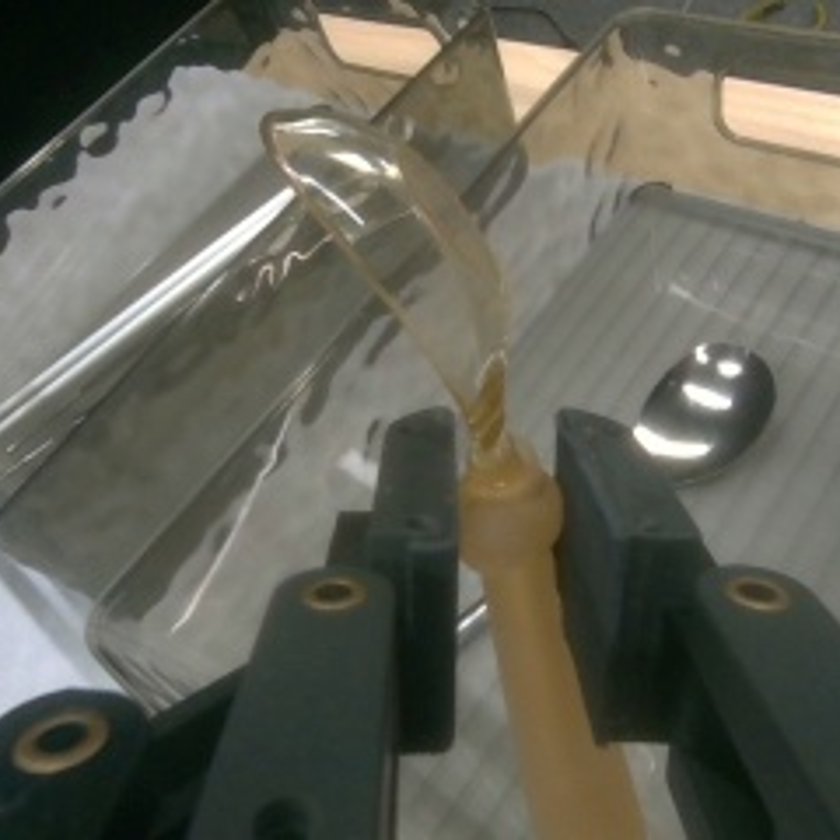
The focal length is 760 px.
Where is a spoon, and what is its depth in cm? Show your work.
Position in the image: (708, 407)
Edge pixels: (669, 370), (746, 446)
Size in the image = √((746 - 669)² + (446 - 370)²) = 108 px
Physical size ≈ 3.3 cm
Distance = focal length · physical size / size in the image = 760 · 3.3 / 108 = 23.2 cm
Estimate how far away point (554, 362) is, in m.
0.281
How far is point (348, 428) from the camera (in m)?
0.235
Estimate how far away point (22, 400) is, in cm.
35.1
